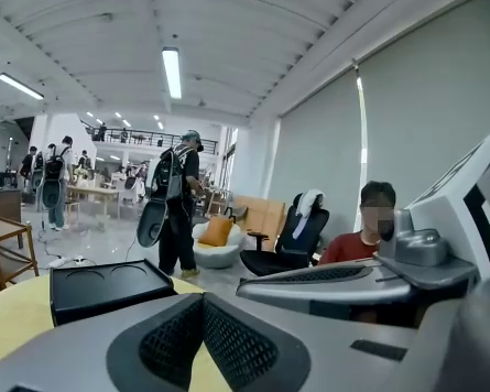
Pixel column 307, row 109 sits 259 centimeters from the camera.
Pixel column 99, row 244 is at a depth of 183 centimeters.
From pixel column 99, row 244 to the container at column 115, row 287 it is 254 centimeters.
